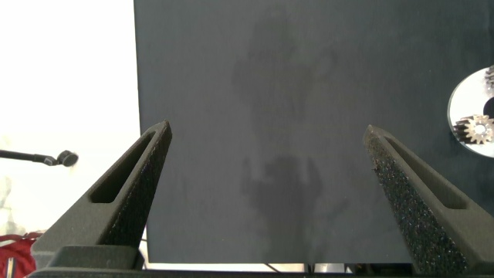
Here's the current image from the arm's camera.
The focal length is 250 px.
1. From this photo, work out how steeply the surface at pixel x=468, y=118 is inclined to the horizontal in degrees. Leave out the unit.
35
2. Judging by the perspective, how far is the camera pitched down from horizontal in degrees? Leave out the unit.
82
